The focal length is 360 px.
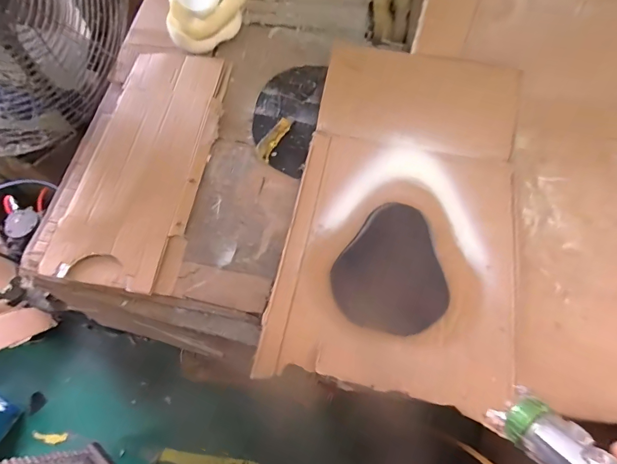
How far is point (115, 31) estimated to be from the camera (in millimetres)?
984

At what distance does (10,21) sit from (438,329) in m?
1.108

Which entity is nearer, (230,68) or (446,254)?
(446,254)

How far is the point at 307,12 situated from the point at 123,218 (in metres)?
0.740

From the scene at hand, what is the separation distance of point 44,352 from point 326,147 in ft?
4.750

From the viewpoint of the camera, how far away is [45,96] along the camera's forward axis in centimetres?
91.1

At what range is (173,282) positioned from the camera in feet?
2.415

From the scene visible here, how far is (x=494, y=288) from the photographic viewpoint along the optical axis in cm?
71.4

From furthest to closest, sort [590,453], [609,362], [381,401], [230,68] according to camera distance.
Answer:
[381,401] → [230,68] → [609,362] → [590,453]

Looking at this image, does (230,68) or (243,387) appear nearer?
(230,68)

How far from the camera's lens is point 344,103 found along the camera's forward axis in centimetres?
86.5

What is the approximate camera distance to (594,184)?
838 millimetres

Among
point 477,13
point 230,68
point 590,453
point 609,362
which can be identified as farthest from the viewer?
point 230,68

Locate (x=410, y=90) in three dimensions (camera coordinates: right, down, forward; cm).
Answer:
(24.2, -33.5, 85.4)

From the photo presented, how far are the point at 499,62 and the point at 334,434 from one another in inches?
49.28

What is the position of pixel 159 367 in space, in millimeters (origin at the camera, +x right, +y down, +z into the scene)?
(-586, 531, 1416)

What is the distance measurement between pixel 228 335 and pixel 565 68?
1021 mm

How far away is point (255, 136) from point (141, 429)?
1181 millimetres

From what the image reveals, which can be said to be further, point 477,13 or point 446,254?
point 477,13

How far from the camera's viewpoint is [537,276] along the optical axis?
729 mm

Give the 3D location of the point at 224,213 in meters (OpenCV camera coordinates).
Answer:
(-0.184, -0.040, 0.786)

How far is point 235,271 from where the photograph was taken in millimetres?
750

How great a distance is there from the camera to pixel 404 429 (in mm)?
1218
